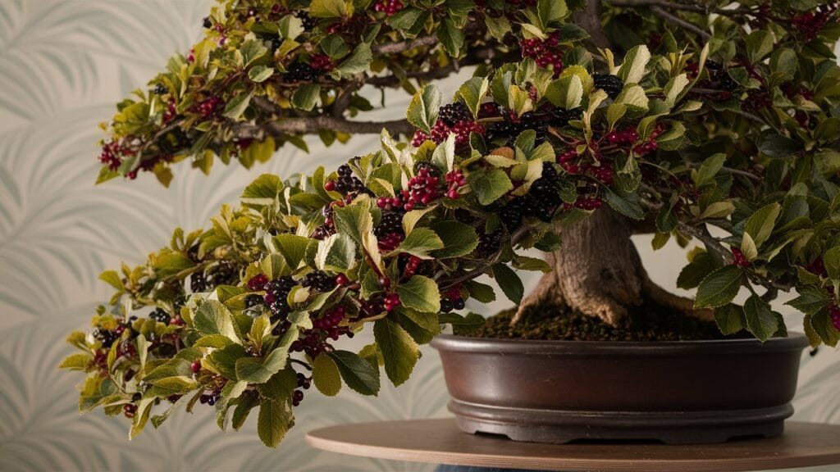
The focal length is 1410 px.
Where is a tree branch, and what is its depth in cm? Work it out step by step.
Position in the image: (321, 125)
Edge pixels: (235, 130), (413, 127)
Apparent span = √((413 − 235)² + (130 − 127)²) = 178 px
Physical span ≈ 19.6 cm
Depth = focal length × physical span / apparent span = 1410 × 19.6 / 178 = 155.3 cm
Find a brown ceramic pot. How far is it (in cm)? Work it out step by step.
Position in the image: (621, 389)
Edge pixels: (447, 386), (795, 389)
Apparent span = √((795 − 447)² + (389 − 386)²) = 348 px
Physical span ≈ 34.9 cm
Depth = focal length × physical span / apparent span = 1410 × 34.9 / 348 = 141.4 cm
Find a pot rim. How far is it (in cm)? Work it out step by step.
Position in the image: (619, 345)
Edge pixels: (434, 345), (807, 345)
Apparent span = 807 − 434 = 373 px
Physical span ≈ 37.2 cm
Depth = focal length × physical span / apparent span = 1410 × 37.2 / 373 = 140.6 cm
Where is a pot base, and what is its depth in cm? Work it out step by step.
Position in the image: (620, 425)
Edge pixels: (456, 419), (783, 425)
Apparent span = √((783 − 456)² + (425 − 419)²) = 327 px
Physical span ≈ 32.9 cm
Depth = focal length × physical span / apparent span = 1410 × 32.9 / 327 = 141.9 cm
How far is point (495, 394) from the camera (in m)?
1.460
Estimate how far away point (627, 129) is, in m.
1.194
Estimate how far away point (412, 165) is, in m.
1.132
